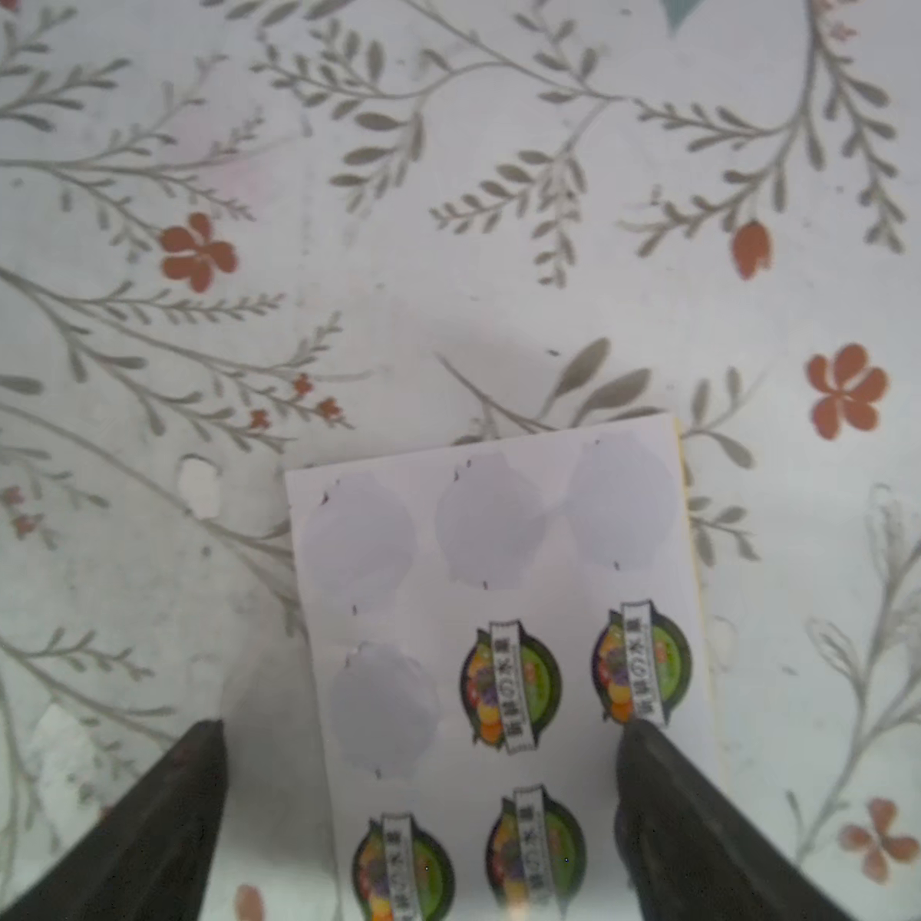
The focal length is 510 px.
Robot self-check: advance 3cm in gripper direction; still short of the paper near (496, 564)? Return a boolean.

False

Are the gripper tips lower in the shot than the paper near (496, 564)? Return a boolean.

True.

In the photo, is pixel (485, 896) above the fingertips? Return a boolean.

False.

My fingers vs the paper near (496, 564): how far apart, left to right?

Roughly 11mm right.

